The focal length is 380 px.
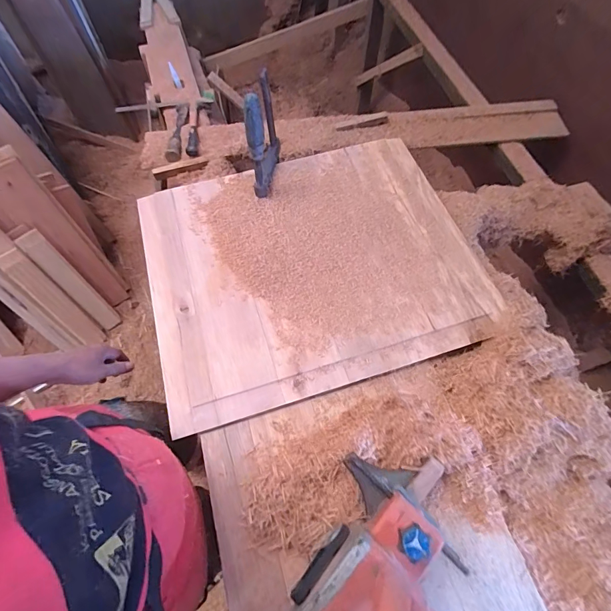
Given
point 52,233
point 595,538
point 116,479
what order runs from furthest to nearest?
point 52,233
point 595,538
point 116,479

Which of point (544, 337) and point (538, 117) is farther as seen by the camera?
point (538, 117)

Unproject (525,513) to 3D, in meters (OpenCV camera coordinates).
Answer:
(0.350, 0.331, 0.598)

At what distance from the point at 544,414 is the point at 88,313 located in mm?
1584

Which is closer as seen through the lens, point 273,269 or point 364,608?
point 364,608

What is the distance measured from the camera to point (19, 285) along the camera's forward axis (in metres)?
1.32

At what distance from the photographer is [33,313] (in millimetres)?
1416

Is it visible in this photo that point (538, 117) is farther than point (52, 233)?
No

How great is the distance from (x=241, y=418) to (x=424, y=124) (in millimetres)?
1107

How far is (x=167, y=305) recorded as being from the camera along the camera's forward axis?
0.69 meters

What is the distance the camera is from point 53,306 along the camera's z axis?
1.39 m

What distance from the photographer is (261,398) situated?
61.4 centimetres

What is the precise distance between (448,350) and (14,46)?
2.69 meters

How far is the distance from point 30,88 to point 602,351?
3106mm

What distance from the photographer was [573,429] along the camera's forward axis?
58.0cm

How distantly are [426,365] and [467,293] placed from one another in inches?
6.36

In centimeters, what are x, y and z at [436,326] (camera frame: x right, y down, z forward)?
(23.4, 3.8, 67.2)

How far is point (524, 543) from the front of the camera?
588mm

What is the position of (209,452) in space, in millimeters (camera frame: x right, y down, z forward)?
(-150, 231, 590)

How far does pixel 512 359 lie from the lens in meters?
0.63

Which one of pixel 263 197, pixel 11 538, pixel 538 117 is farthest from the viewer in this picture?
pixel 538 117

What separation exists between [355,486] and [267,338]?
0.891 feet

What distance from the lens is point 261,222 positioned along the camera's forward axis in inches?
30.87
